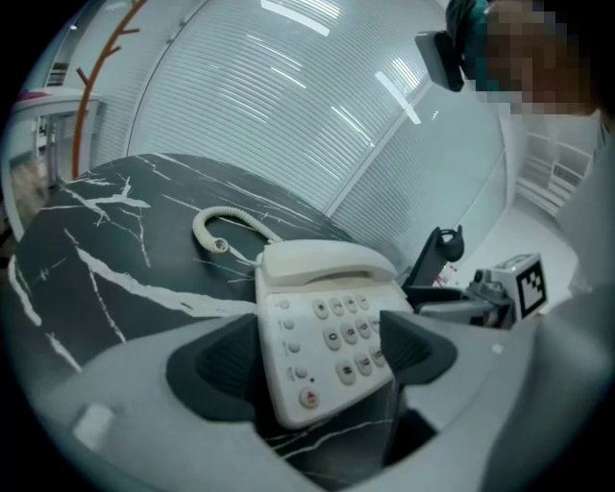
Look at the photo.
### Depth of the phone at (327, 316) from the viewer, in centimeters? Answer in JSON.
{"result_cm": 12.9}

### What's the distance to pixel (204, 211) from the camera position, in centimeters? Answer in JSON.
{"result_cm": 18.2}

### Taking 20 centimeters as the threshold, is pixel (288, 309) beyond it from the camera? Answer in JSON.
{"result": false}

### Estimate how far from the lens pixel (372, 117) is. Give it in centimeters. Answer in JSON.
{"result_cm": 52.6}

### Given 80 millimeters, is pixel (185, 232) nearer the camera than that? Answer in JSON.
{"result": false}

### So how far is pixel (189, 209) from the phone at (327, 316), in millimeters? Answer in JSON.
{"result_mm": 237}

